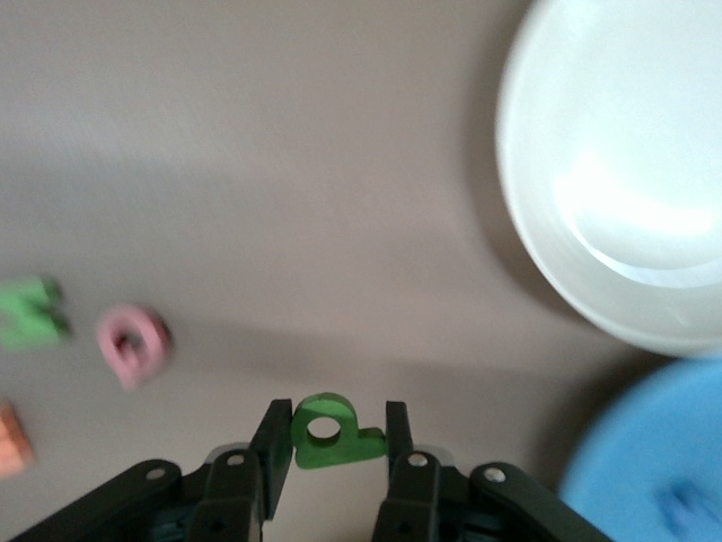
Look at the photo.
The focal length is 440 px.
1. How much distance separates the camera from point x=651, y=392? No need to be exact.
~224 mm
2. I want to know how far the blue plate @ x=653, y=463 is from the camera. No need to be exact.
~236 mm
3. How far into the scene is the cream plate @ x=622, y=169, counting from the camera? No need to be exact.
~215 mm
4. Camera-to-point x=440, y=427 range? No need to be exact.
~241 mm
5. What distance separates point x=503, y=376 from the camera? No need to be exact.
~236 mm
